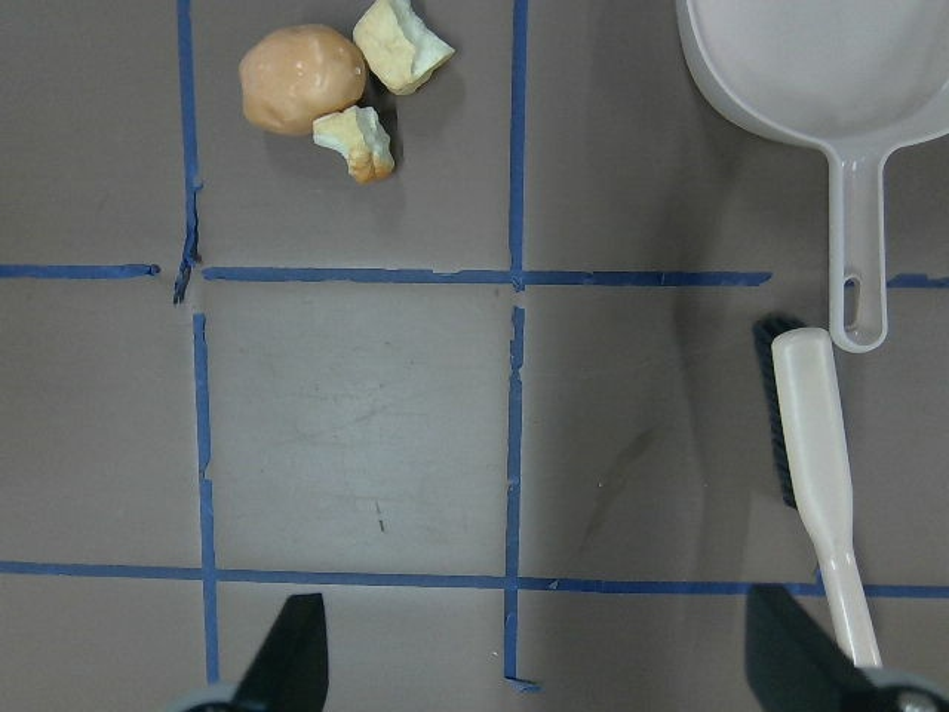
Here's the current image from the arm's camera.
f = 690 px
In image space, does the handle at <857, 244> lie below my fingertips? no
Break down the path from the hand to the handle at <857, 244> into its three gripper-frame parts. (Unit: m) right by 0.219 metres, up by 0.098 metres and forward by 0.277 metres
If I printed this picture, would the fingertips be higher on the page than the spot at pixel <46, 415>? no
